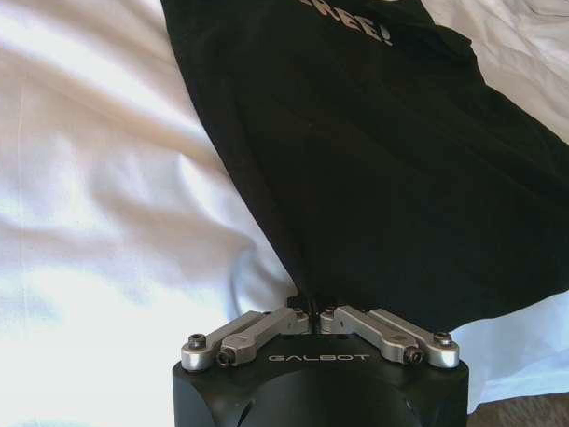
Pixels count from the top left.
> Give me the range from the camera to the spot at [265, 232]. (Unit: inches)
8.2
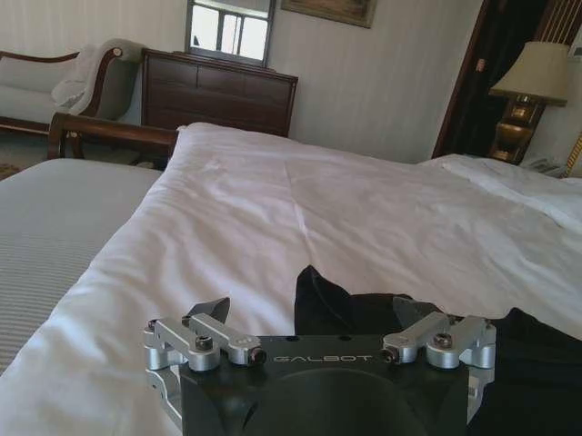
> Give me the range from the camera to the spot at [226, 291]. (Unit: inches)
16.7
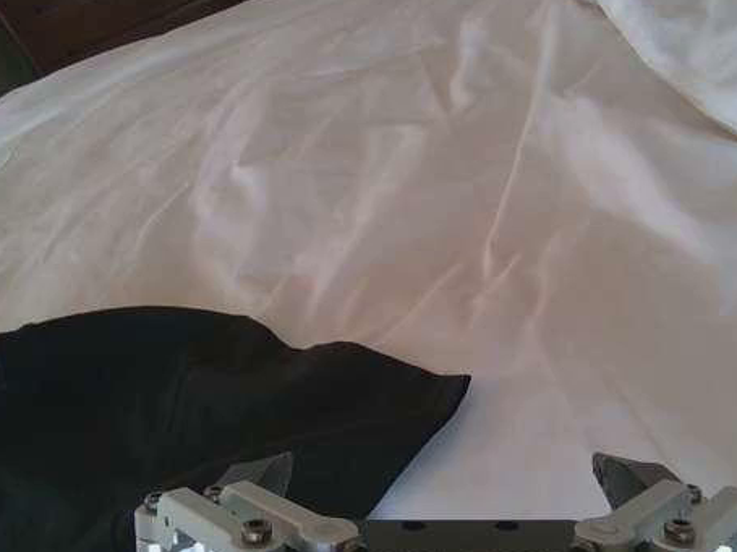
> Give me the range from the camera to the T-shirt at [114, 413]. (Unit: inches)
15.3
